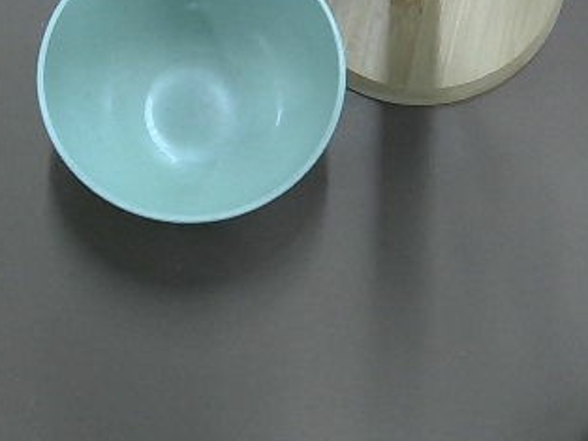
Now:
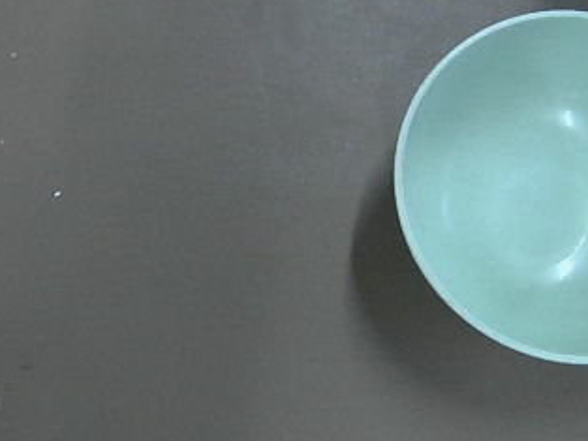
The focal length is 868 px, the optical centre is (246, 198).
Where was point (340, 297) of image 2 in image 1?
[44, 211]
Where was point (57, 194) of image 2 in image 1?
out of view
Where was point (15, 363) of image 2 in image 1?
out of view
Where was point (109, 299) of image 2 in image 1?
out of view
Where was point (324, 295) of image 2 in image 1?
[29, 211]
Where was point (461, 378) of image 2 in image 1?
[154, 264]
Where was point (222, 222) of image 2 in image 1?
out of view
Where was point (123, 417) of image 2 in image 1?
out of view
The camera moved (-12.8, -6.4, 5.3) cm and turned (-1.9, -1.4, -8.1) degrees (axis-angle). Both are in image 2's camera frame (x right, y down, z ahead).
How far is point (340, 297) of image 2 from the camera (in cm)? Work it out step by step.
Same point in image 1: (44, 211)
Lens distortion: small
Without the rotation = (44, 211) rotated by (1.9, 1.4, 8.1) degrees = (68, 155)
Parallax in x = 68 - 340 = -272 px
Pixels from centre = 68 - 246 = -178 px
Depth = (focal length · move right - pixels from centre · move ahead) / parallax = (868 · (-12.8) - (-178) · 5.3) / (-272) = (-11110.4 - (-943.4)) / (-272) = -10167 / (-272) = 37.4 cm
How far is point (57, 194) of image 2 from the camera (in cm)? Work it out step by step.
Same point in image 1: out of view, so can't triangulate
Depth ≈ 38.2 cm
